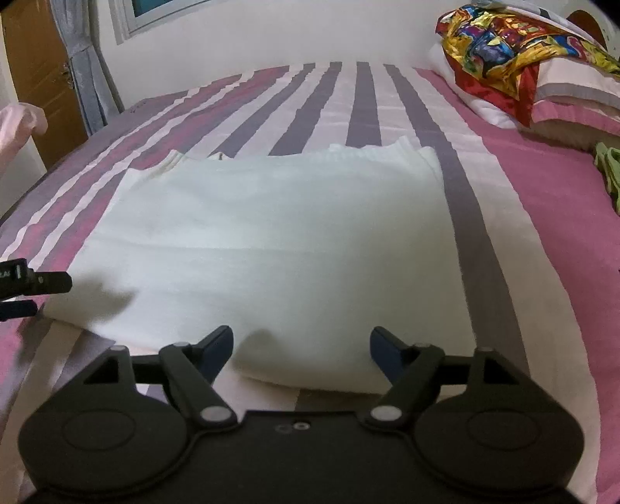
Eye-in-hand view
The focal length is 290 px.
(1) Do you have the striped bed in sight?
Solution: yep
